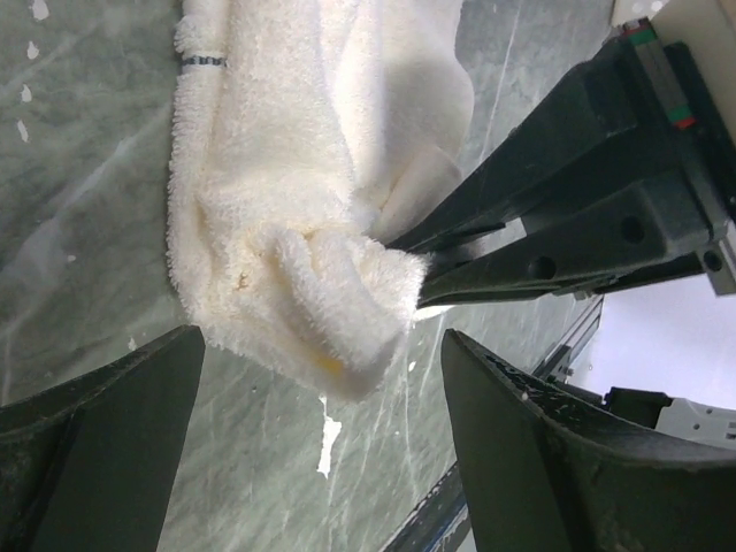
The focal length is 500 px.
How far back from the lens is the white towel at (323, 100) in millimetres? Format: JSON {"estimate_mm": 162}
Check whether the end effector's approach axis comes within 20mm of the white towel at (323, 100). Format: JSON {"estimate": false}
